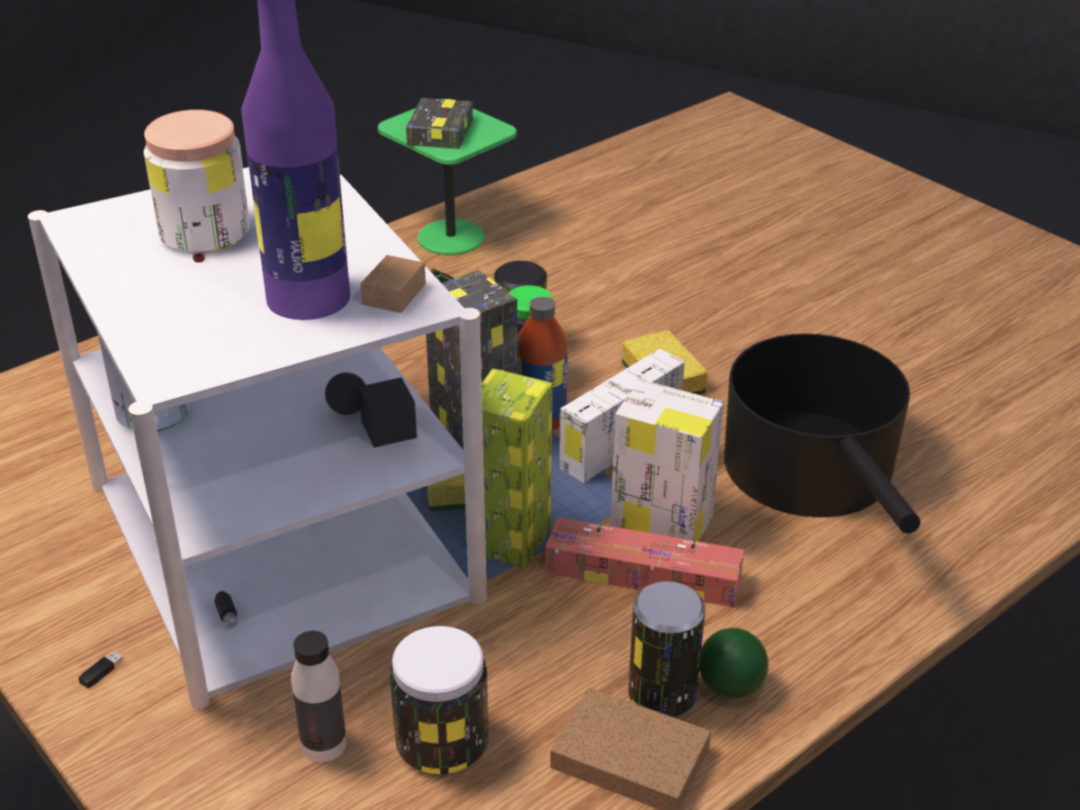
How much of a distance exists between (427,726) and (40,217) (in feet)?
2.075

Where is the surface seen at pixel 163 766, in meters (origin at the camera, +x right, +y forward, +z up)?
(-0.344, 1.307, -0.331)

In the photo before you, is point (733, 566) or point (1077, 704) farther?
point (1077, 704)

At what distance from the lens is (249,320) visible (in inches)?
49.82

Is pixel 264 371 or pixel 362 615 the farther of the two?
pixel 362 615

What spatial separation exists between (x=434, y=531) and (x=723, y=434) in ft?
1.244

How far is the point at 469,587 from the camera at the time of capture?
1.469m

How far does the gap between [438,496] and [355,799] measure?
0.398 metres

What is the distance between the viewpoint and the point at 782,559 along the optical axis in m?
1.534

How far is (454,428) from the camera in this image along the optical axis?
5.403 ft

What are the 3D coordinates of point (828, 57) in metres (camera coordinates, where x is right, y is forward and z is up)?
(0.838, 4.150, 1.010)

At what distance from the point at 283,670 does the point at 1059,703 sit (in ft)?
4.711

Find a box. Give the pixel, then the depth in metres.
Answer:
(643,560), 1.475 metres

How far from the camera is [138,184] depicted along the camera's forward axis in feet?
12.215

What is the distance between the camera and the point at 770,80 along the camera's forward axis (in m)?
4.270

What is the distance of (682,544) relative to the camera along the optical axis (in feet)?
4.901

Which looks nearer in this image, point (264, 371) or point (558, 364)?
point (264, 371)

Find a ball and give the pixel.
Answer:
(344,393)

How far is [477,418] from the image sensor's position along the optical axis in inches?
52.61
